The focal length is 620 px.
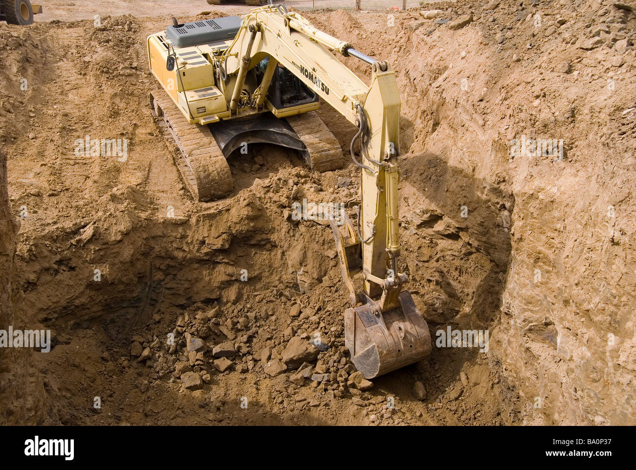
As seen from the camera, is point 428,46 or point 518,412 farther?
point 428,46

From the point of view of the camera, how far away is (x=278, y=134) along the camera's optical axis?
10.3 metres

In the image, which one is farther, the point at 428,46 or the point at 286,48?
the point at 428,46

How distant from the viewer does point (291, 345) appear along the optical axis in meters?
7.59

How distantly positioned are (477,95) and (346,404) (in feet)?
14.5

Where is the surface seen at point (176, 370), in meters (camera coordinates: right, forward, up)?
(-1.68, 7.39, -1.62)

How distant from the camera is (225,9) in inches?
691

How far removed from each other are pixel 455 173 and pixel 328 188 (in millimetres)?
2139

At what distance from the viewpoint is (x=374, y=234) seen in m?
6.45

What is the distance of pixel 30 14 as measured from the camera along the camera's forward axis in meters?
15.8

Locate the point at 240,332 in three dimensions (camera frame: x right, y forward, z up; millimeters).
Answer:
(-996, 8016, -1255)

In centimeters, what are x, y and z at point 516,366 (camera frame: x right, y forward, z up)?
(221, 692, -147)

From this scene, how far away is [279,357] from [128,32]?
10.3m

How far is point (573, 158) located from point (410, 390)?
316 centimetres

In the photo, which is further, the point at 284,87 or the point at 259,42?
the point at 284,87

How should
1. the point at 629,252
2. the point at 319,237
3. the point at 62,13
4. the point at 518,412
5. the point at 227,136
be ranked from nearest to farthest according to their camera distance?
the point at 629,252 < the point at 518,412 < the point at 319,237 < the point at 227,136 < the point at 62,13

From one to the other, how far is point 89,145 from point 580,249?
825 cm

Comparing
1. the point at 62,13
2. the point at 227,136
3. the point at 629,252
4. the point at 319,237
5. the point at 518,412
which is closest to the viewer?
the point at 629,252

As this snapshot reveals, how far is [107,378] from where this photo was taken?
7.27m

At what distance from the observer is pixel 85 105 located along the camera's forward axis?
39.2 feet

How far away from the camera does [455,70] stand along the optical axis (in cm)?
906

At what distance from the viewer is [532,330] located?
674 cm

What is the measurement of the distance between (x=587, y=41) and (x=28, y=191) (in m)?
7.84
